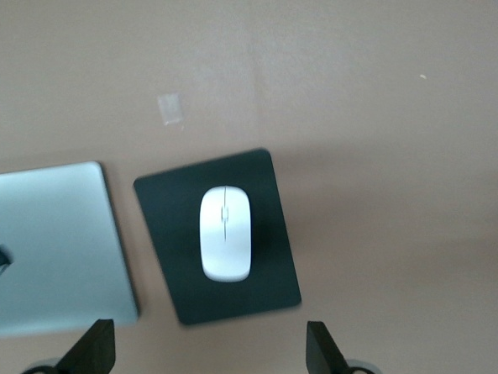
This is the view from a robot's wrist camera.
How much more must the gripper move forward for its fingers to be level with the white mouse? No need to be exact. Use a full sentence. The along-axis distance from the fingertips to the white mouse works out to 213 millimetres.
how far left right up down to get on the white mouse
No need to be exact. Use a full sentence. The end effector points straight at the white mouse after shifting 2 millimetres right and 38 millimetres up.
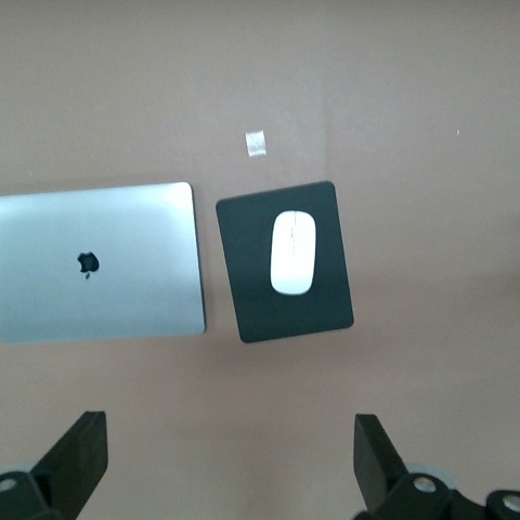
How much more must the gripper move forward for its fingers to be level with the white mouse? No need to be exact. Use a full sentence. The along-axis distance from the fingertips to the white mouse works out to 414 millimetres.
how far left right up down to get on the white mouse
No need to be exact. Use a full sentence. The end effector points straight at the white mouse after shifting 59 millimetres right and 66 millimetres up.
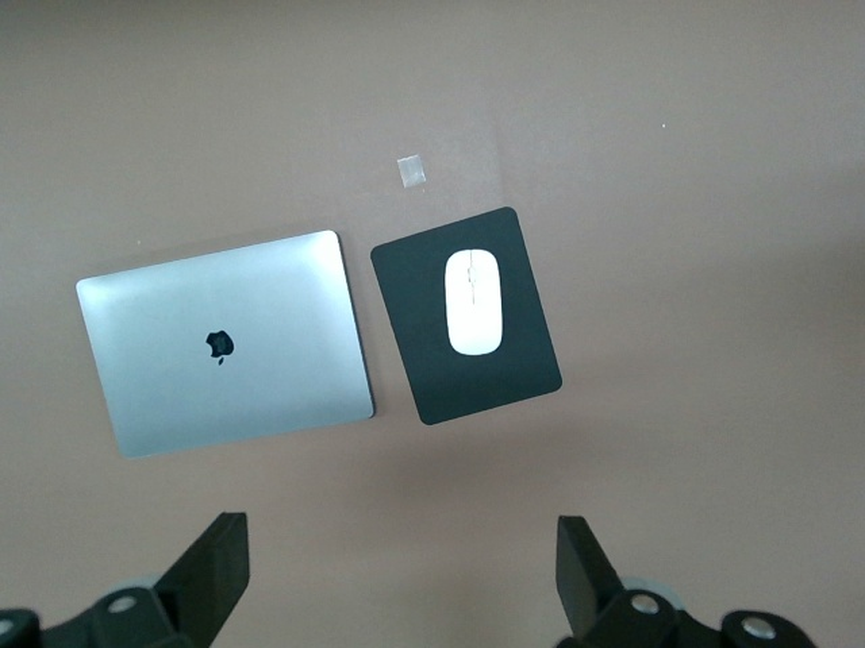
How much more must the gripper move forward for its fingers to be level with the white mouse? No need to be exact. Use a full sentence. The along-axis distance from the fingertips to the white mouse works out to 406 millimetres.
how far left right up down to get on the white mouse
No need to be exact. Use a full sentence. The end effector points straight at the white mouse after shifting 49 millimetres right and 76 millimetres up.
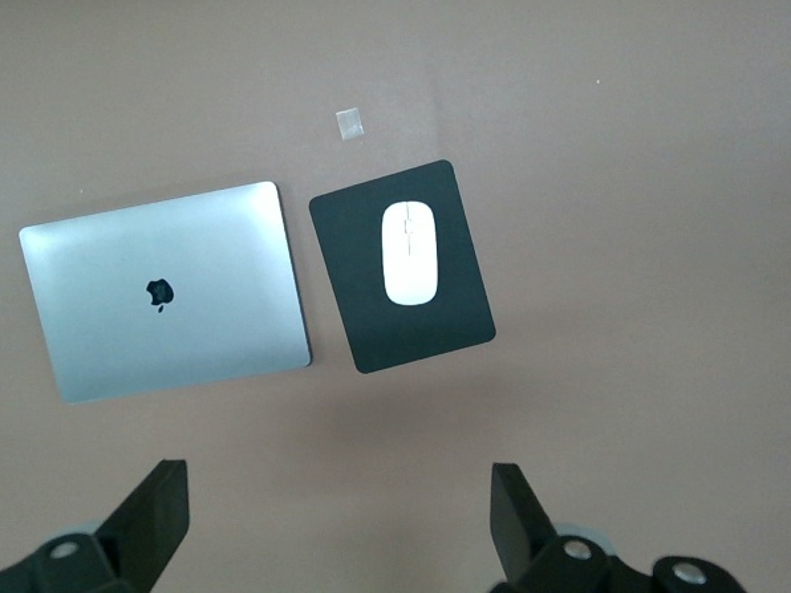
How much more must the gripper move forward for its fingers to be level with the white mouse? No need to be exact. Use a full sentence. The along-axis distance from the fingertips to the white mouse works out to 407 millimetres.
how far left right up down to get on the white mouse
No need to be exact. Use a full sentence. The end effector points straight at the white mouse after shifting 49 millimetres right and 77 millimetres up.
